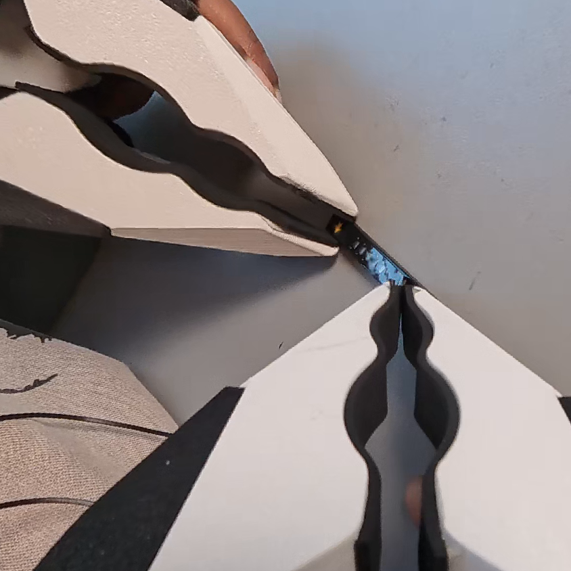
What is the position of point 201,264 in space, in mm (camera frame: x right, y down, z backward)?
(-30, -7, -238)

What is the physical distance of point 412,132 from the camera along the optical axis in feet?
0.535

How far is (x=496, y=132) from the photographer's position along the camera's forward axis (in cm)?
14.2

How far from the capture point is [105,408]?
229 mm

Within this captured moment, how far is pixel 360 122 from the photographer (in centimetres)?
17.9

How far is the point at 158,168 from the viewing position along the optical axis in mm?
169

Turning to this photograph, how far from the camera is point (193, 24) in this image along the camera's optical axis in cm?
15.5

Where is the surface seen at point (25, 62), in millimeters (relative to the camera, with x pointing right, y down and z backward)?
(-68, -61, -181)

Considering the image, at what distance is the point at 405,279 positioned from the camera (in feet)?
0.517

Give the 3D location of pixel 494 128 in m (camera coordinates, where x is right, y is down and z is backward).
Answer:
(0.057, -0.042, -0.142)

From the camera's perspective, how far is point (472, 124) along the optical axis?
148 millimetres

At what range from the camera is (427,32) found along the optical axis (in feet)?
0.535
